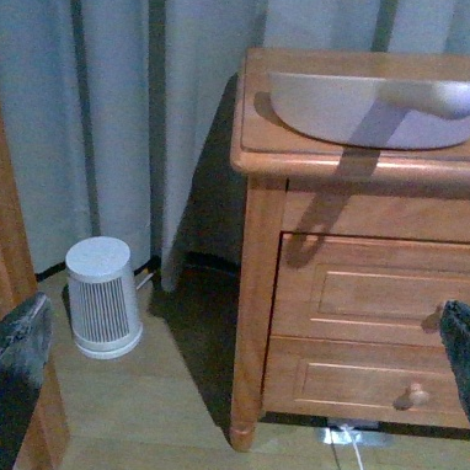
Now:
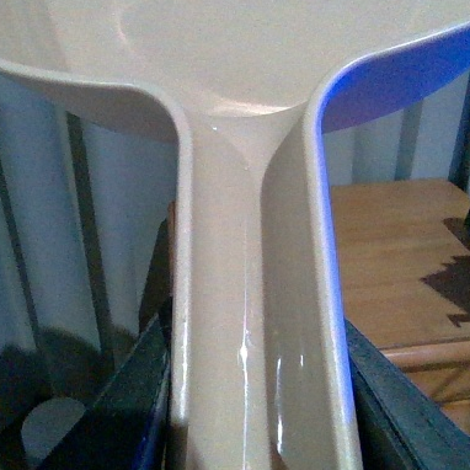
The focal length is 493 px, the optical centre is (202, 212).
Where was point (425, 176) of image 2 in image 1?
out of view
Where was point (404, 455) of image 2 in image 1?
on the gripper
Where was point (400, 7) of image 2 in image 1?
out of view
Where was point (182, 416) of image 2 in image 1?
moved
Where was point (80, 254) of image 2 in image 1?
[145, 96]
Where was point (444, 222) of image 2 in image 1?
out of view
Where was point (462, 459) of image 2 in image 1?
on the gripper
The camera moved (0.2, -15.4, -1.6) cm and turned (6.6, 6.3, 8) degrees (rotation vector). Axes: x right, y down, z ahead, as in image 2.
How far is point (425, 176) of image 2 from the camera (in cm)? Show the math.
In image 1: out of view, so can't triangulate
Depth ≈ 87.5 cm
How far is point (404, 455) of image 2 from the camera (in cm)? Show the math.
In image 1: it moves with the camera, so can't triangulate
Depth ≈ 6.2 cm
